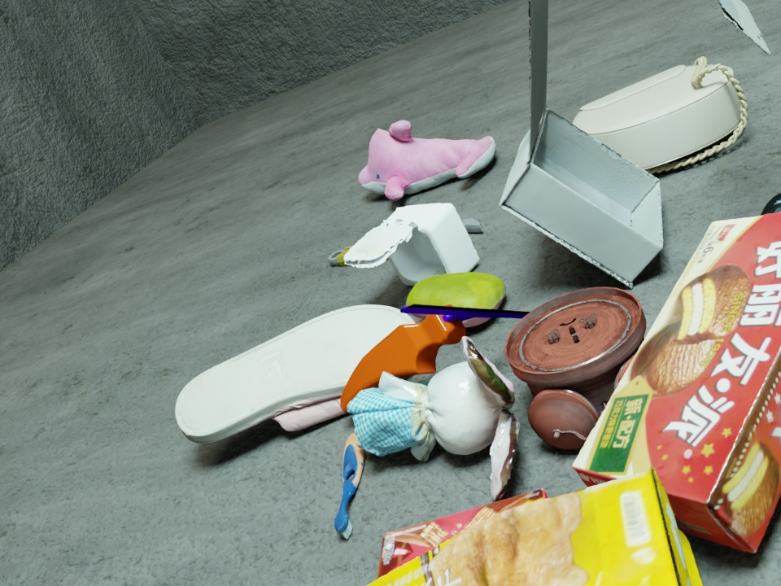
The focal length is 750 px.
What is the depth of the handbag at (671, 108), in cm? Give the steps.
Opposite edges: (585, 132), (733, 70)
Physical size: about 21.2 cm
Size in the image = sqrt((733 - 585)^2 + (132 - 70)^2) = 160 px
Depth = focal length * physical size / size in the image = 750 * 21.2 / 160 = 99.4 cm
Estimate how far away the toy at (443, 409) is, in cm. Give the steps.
Opposite edges: (351, 417), (516, 417)
Physical size: about 14.4 cm
Size in the image = 516 - 351 = 165 px
Depth = focal length * physical size / size in the image = 750 * 14.4 / 165 = 65.5 cm
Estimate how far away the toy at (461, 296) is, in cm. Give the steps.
Opposite edges: (422, 279), (499, 307)
Physical size: about 9.1 cm
Size in the image = sqrt((499 - 422)^2 + (307 - 279)^2) = 82 px
Depth = focal length * physical size / size in the image = 750 * 9.1 / 82 = 83.2 cm
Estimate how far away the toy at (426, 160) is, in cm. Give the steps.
Opposite edges: (369, 141), (490, 163)
Physical size: about 20.6 cm
Size in the image = sqrt((490 - 369)^2 + (163 - 141)^2) = 123 px
Depth = focal length * physical size / size in the image = 750 * 20.6 / 123 = 125.6 cm
